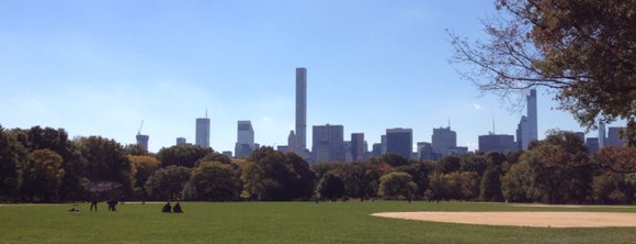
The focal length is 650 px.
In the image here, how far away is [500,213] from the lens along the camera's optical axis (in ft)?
166

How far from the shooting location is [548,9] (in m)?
12.0

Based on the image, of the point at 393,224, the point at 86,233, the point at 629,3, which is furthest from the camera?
the point at 393,224

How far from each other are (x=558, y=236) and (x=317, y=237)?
9.17 metres

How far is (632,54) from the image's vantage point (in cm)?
1142

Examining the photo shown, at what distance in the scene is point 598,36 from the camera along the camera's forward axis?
1096cm

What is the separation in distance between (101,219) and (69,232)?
11.5m

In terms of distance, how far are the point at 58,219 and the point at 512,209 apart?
148 ft

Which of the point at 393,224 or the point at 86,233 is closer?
the point at 86,233

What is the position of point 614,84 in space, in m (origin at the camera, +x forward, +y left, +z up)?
(11.76, -5.47, 0.70)

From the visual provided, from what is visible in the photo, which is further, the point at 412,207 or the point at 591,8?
the point at 412,207

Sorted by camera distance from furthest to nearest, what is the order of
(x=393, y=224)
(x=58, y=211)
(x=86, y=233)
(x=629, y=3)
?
(x=58, y=211) > (x=393, y=224) > (x=86, y=233) > (x=629, y=3)

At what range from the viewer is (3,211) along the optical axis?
152 ft

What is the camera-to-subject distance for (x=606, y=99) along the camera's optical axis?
42.4 ft

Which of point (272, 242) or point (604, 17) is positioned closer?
point (604, 17)

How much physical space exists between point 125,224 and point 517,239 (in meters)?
17.1

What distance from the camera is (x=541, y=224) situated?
108 feet

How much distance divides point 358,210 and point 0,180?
48.7m

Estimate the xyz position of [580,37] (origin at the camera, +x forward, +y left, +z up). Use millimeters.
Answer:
(11113, -4567, 1459)

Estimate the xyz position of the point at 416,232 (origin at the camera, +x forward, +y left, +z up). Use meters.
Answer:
(25.60, -3.89, -4.37)

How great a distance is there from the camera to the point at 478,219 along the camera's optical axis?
3997cm

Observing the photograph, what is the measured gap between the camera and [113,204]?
4979 centimetres

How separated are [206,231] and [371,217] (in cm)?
1828
